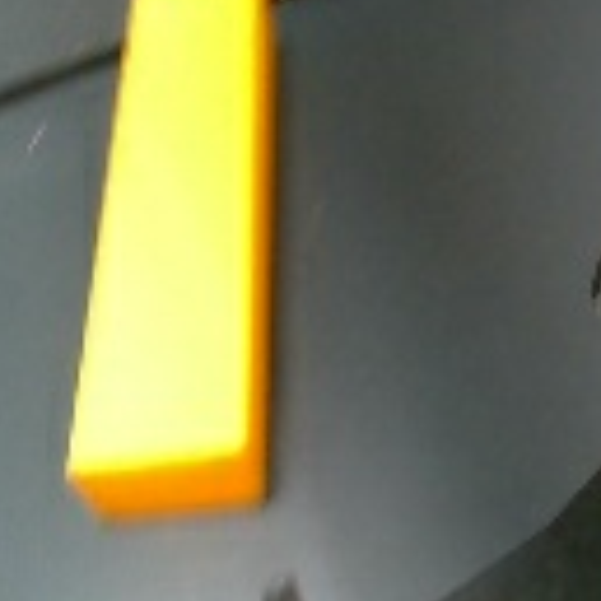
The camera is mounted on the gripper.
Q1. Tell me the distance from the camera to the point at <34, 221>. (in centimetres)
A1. around 28.5 centimeters

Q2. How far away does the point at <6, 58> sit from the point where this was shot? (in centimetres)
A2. around 30.4 centimeters

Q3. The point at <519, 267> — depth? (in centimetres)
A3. around 25.1 centimeters

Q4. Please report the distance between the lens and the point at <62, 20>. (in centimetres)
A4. around 30.5 centimeters

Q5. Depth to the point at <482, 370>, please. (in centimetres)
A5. around 23.7 centimeters

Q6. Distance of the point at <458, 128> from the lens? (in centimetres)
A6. around 28.1 centimeters

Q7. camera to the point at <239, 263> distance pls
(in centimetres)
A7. around 22.7 centimeters

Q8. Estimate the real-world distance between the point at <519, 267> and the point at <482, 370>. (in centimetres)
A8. around 3.4 centimeters

